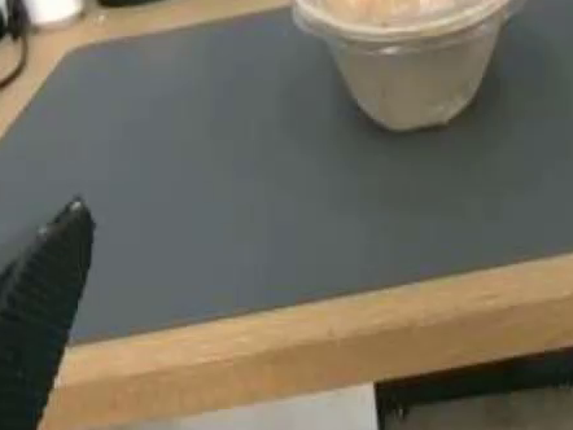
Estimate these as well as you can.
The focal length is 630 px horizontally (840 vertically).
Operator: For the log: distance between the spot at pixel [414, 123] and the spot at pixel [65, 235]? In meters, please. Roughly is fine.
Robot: Somewhere around 0.28 meters.
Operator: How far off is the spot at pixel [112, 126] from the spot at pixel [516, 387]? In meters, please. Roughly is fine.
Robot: 1.18 meters
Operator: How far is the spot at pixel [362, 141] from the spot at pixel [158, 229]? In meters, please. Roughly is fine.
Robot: About 0.12 meters apart.
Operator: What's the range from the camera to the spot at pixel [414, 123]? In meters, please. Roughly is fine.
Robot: 0.36 meters or so.
